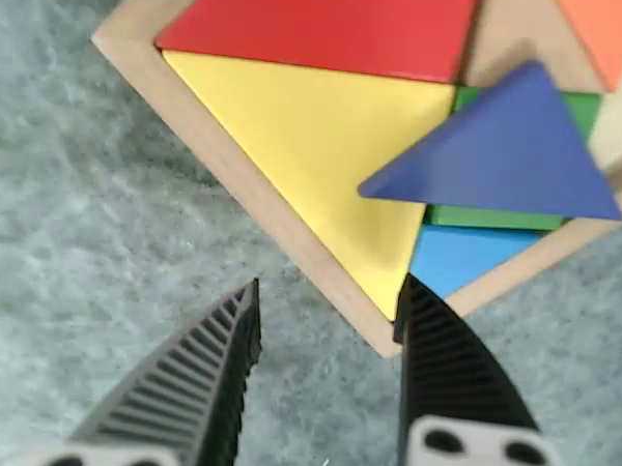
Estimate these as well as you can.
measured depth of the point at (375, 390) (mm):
160
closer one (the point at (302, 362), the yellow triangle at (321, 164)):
yellow triangle at (321, 164)
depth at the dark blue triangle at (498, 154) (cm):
10.7
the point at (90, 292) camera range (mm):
132
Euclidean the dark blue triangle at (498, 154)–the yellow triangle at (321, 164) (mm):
40
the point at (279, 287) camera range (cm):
13.5
